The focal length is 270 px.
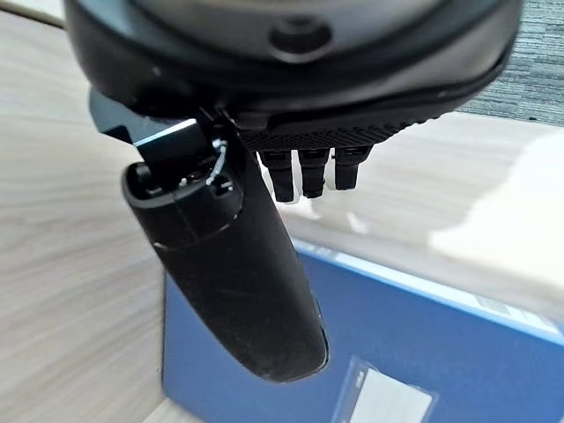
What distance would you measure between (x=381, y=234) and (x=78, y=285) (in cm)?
27.1

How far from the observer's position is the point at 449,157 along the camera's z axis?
0.21 m

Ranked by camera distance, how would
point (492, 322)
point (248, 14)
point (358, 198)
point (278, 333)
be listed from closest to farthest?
point (248, 14), point (278, 333), point (492, 322), point (358, 198)

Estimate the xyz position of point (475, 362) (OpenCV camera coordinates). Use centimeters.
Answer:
(14.7, 10.7, 19.9)

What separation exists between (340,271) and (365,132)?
0.16 m

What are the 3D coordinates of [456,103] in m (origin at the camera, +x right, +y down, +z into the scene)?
(0.042, -0.028, 0.063)

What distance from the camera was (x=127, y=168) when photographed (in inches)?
2.43

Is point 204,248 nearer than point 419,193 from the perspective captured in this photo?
Yes

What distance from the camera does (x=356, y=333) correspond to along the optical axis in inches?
9.06

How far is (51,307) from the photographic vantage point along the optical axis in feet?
0.71

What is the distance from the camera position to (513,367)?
0.621ft

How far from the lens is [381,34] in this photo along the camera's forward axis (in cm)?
4.6

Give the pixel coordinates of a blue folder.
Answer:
[423,352]

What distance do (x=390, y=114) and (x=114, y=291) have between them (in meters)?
0.30

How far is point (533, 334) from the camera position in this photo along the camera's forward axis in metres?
0.18

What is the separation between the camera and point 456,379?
207 mm

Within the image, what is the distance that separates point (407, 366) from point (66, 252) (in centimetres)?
29.3

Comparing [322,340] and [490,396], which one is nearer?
[322,340]
